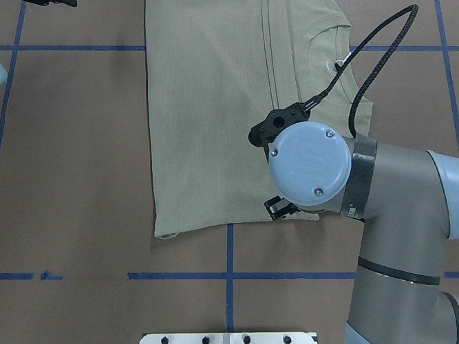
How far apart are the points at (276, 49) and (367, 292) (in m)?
0.54
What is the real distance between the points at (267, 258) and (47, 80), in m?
0.50
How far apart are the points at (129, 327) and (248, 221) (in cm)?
23.9
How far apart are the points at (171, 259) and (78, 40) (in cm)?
43.7
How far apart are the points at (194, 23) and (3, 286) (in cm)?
54.0
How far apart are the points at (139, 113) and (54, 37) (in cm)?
22.4
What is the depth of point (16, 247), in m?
0.77
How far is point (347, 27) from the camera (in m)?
0.91
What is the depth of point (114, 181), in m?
0.81
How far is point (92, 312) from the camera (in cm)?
73.5
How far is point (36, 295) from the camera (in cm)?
74.2
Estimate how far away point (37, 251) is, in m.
0.76
